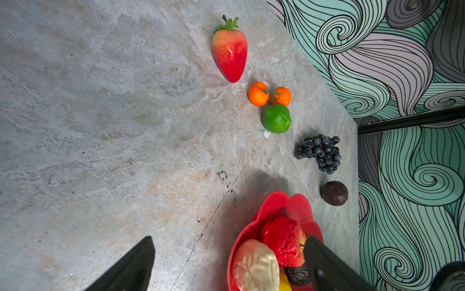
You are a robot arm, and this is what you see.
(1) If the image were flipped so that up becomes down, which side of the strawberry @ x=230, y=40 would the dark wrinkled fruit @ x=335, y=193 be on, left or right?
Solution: right
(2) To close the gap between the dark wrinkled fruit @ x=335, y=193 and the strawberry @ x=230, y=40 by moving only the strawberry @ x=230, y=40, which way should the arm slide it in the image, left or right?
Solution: right
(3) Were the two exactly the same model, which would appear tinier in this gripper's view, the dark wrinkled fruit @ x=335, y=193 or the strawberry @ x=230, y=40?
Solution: the dark wrinkled fruit
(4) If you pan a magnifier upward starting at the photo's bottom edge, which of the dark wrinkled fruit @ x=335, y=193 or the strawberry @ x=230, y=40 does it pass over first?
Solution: the dark wrinkled fruit
